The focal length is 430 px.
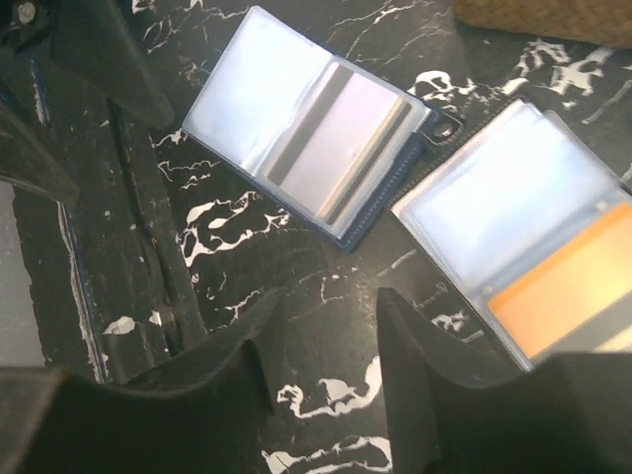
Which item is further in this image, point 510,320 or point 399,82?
point 399,82

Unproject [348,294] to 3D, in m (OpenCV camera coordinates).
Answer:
(0.020, 0.036, 0.266)

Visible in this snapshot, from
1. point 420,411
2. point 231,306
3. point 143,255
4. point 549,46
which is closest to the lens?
point 420,411

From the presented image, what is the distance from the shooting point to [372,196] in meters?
0.255

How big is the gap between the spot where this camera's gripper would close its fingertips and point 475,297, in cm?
11.3

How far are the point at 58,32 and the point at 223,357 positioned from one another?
0.797 ft

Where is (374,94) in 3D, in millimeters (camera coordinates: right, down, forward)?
(35, -85, 256)

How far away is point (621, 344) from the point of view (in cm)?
19.5

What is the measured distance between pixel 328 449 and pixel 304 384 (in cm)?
4.1

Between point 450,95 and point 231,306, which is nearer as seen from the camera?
point 450,95

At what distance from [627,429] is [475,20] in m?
0.257

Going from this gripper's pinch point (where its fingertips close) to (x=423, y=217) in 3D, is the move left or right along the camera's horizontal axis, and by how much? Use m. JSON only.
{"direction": "right", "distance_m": 0.056}

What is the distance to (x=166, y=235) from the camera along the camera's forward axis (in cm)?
32.7

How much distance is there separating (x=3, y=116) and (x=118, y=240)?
0.184 meters

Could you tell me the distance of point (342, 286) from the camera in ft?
0.878

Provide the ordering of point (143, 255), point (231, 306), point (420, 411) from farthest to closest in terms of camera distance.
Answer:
point (143, 255)
point (231, 306)
point (420, 411)

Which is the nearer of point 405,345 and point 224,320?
point 405,345

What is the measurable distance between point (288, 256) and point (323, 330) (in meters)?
0.053

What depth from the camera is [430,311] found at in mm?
246

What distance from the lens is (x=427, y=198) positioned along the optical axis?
9.58 inches

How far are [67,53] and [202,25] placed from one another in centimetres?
11.6

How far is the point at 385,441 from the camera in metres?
0.247

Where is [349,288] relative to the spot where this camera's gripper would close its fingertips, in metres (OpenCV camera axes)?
(0.015, 0.012, 0.117)

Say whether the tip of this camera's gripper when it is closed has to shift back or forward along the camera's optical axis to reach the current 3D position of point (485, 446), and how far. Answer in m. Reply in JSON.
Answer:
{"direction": "back", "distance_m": 0.097}

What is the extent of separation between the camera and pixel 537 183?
222 millimetres

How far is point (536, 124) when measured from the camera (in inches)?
8.88

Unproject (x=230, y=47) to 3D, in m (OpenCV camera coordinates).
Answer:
(-0.056, -0.125, 0.287)
